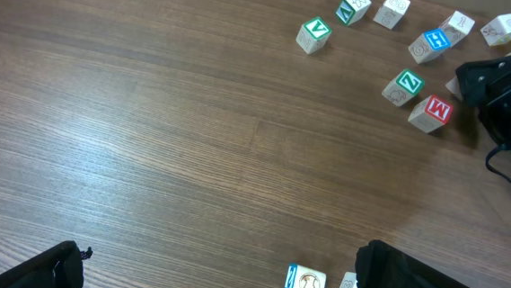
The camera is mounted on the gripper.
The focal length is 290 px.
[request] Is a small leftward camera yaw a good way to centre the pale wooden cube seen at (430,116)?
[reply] No
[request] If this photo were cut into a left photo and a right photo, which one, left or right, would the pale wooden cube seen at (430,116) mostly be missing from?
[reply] Left
